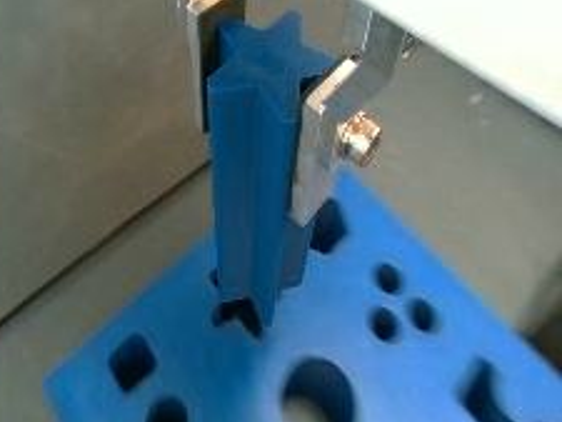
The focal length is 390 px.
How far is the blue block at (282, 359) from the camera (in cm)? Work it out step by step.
Actual size ≈ 27.1 cm
Edge pixels: (71, 359), (538, 359)
Apparent size = 538 - 71 = 467 px
Depth = focal length × actual size / apparent size = 390 × 27.1 / 467 = 22.6 cm
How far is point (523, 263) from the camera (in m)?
0.326
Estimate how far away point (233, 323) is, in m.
0.233
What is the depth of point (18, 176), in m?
0.273
